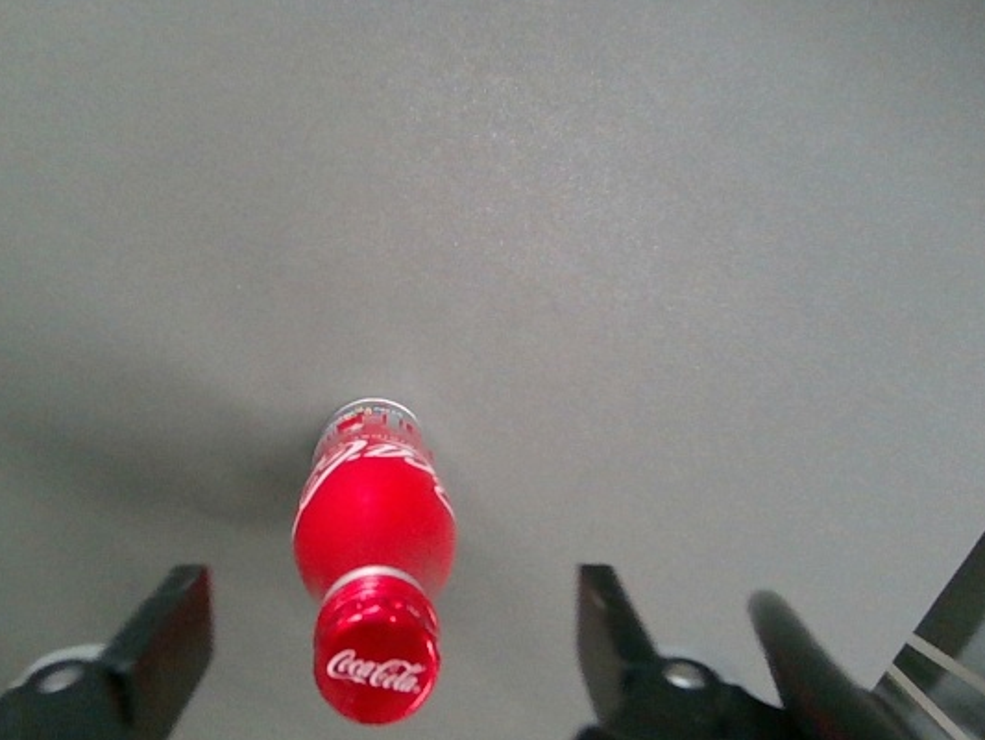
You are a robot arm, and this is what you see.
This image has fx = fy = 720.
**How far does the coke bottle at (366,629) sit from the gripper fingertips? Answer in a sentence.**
The coke bottle at (366,629) sits 2.6 cm from the gripper's fingertips.

